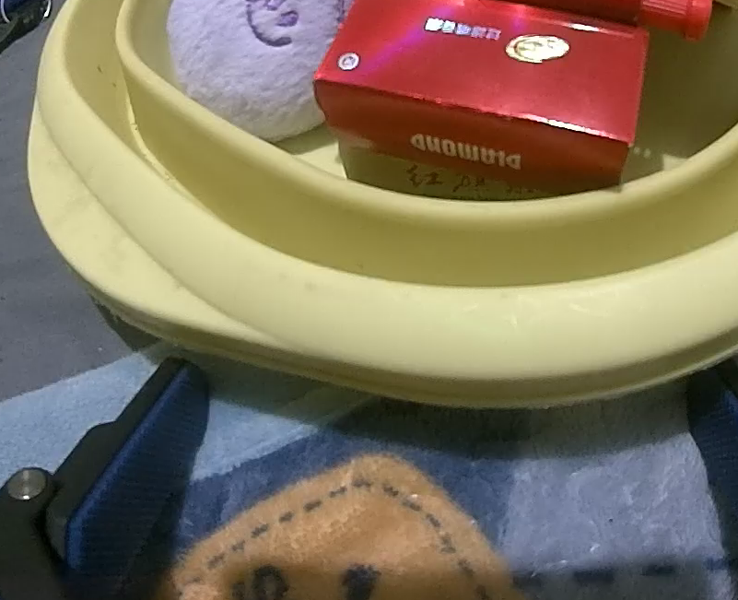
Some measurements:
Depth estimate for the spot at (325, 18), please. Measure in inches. approximately 4.8 in
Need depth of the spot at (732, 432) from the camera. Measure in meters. approximately 0.083 m
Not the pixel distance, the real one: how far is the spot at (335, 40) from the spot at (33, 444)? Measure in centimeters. approximately 11.3 cm
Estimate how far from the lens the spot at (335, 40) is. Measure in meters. approximately 0.093 m
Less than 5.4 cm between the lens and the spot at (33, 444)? no
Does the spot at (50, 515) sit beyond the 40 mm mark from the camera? yes
